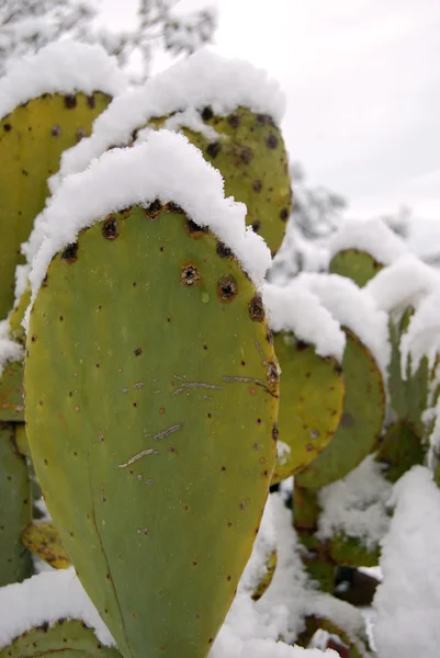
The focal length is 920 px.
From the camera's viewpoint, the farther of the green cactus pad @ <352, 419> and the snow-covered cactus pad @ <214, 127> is the green cactus pad.
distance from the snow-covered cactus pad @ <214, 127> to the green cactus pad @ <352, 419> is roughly 16 in
